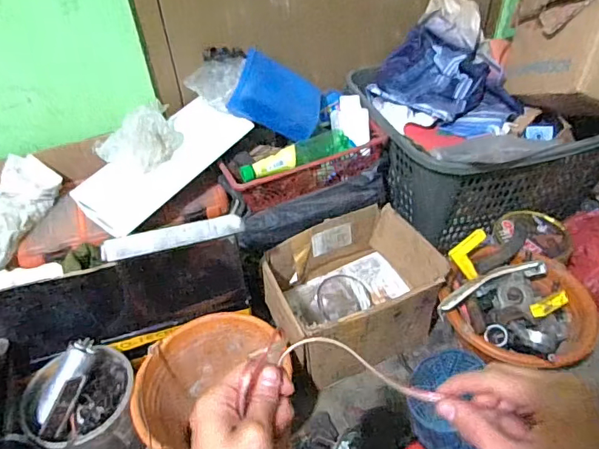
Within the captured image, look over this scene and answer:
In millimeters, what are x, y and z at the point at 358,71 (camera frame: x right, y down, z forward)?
(136, -354, 1093)

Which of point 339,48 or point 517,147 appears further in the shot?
point 339,48

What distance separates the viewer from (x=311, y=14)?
0.996 metres

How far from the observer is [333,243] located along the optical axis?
0.963 meters

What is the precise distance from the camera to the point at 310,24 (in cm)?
100.9

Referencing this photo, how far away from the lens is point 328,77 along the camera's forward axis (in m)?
1.106

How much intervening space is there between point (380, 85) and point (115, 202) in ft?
2.074

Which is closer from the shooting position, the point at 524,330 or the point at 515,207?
the point at 524,330

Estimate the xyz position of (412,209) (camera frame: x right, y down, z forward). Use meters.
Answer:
(0.243, -0.032, 1.012)

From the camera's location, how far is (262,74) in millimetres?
886

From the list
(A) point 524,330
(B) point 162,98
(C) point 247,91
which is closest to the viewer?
(A) point 524,330

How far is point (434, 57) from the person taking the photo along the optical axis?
3.585 feet

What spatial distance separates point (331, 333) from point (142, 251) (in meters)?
0.326

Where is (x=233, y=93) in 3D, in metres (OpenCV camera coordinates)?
(-0.124, -0.244, 0.880)

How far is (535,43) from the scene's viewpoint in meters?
0.961

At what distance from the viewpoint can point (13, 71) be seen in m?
0.847

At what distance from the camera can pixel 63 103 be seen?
0.904m

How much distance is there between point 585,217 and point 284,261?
675 mm

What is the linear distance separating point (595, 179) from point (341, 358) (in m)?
0.703

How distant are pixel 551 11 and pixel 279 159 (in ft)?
2.015

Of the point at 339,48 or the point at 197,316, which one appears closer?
the point at 197,316

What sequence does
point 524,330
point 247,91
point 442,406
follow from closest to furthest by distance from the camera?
point 442,406 < point 524,330 < point 247,91

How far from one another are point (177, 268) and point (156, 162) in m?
0.197
